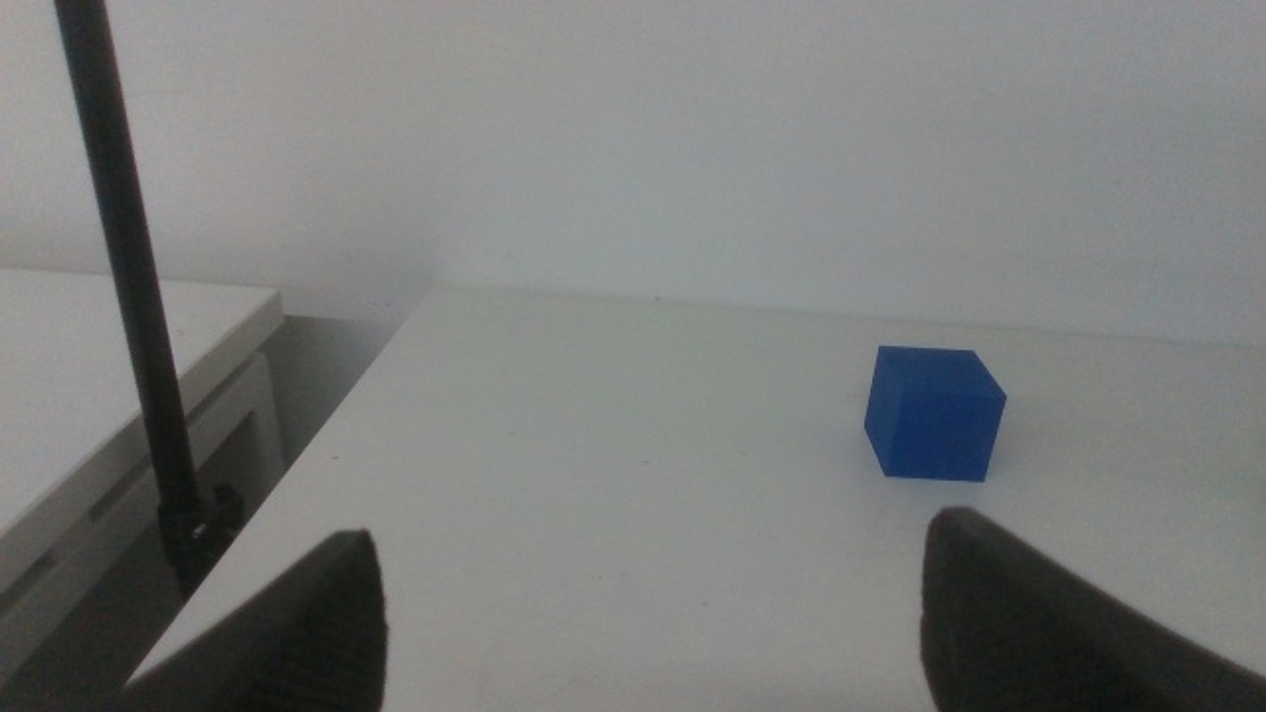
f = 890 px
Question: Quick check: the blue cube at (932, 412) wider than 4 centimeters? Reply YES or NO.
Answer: YES

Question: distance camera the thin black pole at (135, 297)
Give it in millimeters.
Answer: Close to 440 millimeters.

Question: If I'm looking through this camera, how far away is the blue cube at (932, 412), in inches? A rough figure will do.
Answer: Somewhere near 17 inches.

